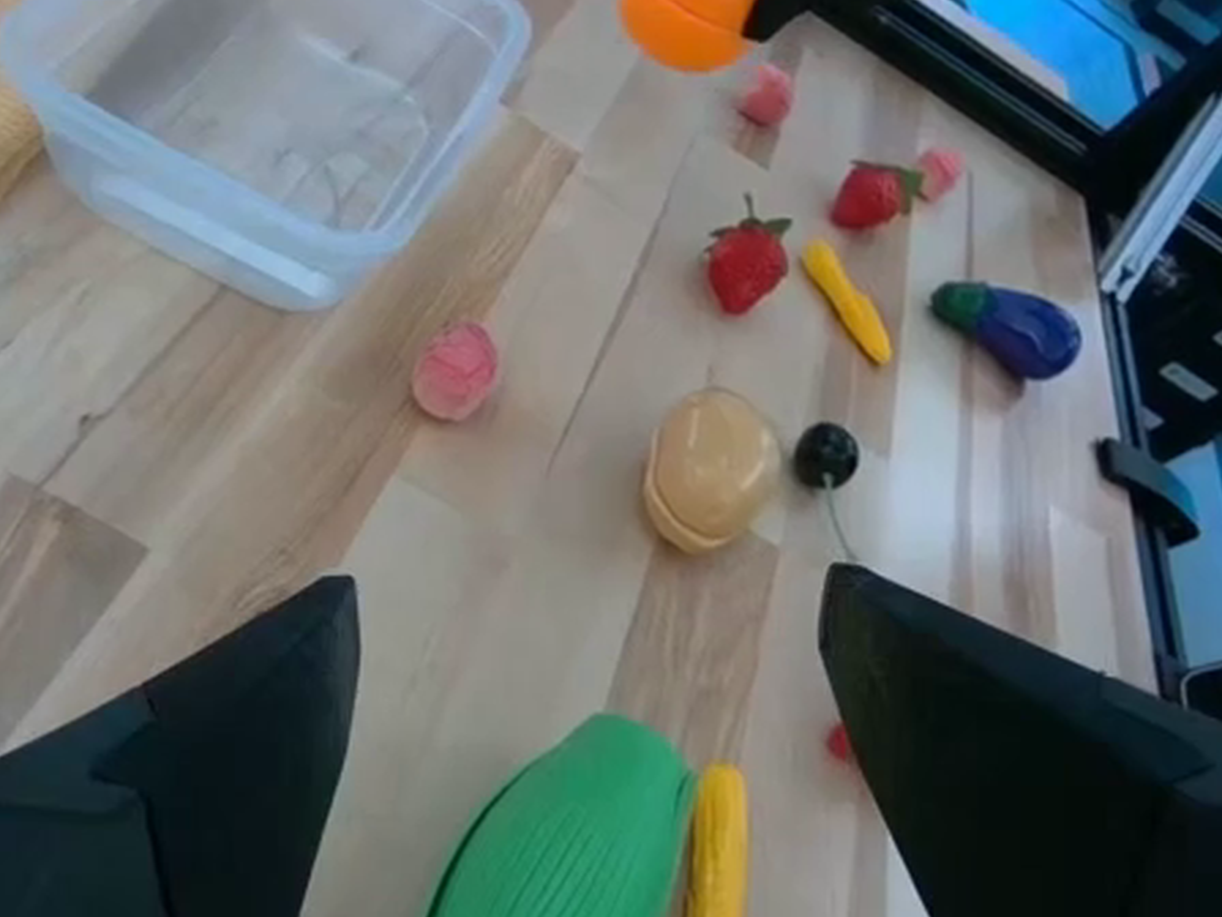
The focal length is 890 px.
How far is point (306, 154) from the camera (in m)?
0.33
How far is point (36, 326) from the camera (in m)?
0.25
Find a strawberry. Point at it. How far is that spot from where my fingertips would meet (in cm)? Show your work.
Where the fingertips would meet: at (587, 612), depth: about 11.0 cm
Strawberry: at (748, 257), depth: about 36.7 cm
Ahead = object depth - fingertip depth = 36.7 - 11.0 = 25.7 cm
Right of the fingertips: about 9.1 cm
Down from the fingertips: about -10.2 cm
Total distance = sqrt(ahead^2 + right^2 + down^2) = sqrt(25.7^2 + 9.1^2 + (-10.2)^2) = 29.1 cm
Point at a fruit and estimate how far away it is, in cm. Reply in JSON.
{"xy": [765, 105], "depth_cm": 47.3}
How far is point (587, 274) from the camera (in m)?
0.36
